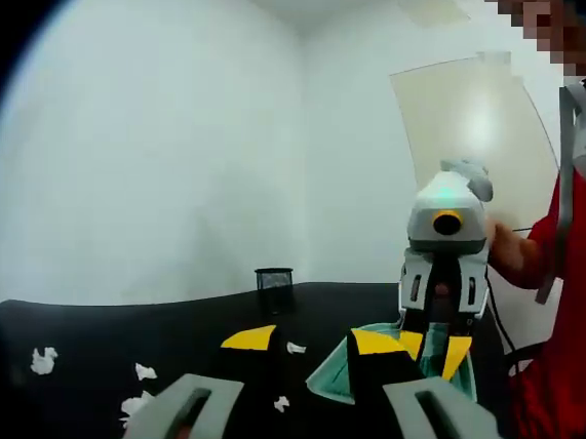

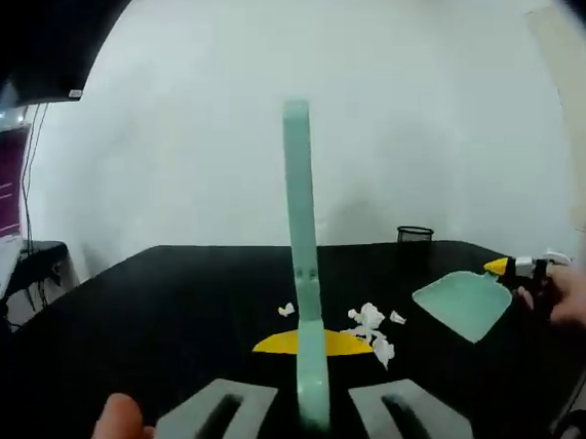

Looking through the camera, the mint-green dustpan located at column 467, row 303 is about 0.228 m away.
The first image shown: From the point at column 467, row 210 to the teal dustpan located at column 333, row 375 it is 0.189 m.
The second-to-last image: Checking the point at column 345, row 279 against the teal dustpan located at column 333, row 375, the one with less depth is the teal dustpan located at column 333, row 375.
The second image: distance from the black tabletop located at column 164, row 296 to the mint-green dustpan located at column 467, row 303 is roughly 0.492 m
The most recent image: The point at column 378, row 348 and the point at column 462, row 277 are 0.232 m apart.
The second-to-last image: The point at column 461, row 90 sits 0.543 m from the camera.
